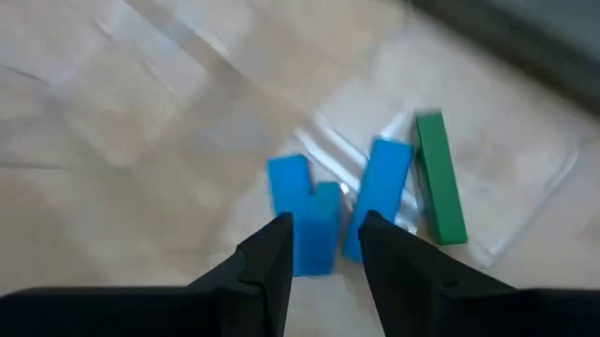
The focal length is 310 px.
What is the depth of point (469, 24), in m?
0.204
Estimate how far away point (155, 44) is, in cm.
26.2
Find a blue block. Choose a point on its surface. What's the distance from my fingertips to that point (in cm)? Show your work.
Where the fingertips would meet: at (331, 221), depth ≈ 10.9 cm
Blue block: at (390, 157), depth ≈ 18.3 cm
Ahead = object depth − fingertip depth = 18.3 − 10.9 = 7.4 cm
Right of the fingertips ≈ 4.3 cm
Down from the fingertips ≈ -2.6 cm
Total distance = √(ahead² + right² + down²) = √(7.4² + 4.3² + (-2.6)²) = 8.9 cm
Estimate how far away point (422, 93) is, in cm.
20.9
